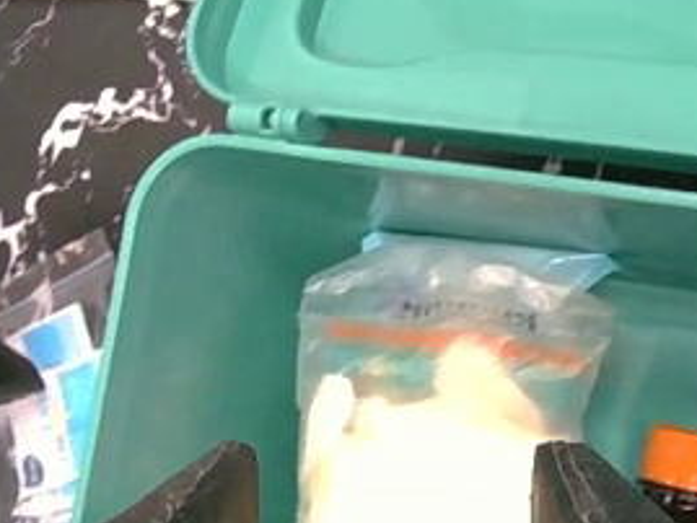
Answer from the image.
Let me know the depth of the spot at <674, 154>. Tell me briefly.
Depth: 21.3 centimeters.
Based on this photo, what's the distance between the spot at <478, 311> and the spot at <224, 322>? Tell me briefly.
roughly 7.4 centimeters
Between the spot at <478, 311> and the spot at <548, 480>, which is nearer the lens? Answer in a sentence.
The nearer one is the spot at <548, 480>.
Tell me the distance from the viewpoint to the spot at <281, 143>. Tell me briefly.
Close to 24.4 centimeters.
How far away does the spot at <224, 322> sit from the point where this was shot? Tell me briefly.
29.5 centimeters.
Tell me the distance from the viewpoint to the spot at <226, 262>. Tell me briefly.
Roughly 29.1 centimeters from the viewpoint.
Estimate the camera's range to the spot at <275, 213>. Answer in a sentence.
The camera is 29.2 centimeters from the spot at <275, 213>.
